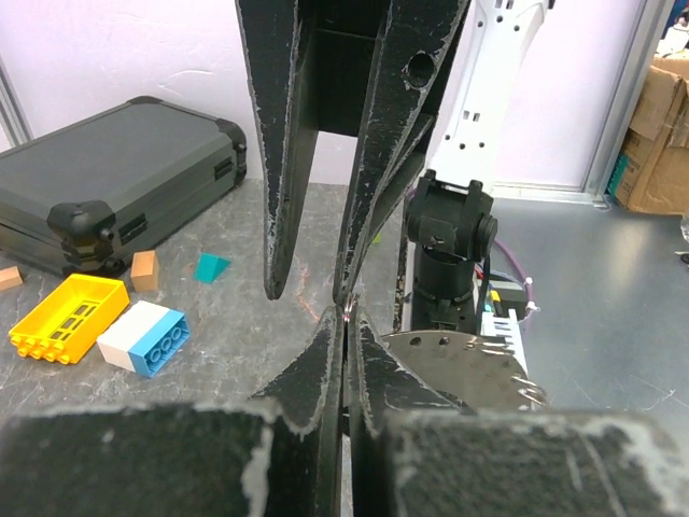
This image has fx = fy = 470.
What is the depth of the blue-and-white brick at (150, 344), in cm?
47.7
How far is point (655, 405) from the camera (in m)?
0.429
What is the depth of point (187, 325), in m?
0.491
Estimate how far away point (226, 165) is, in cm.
72.2
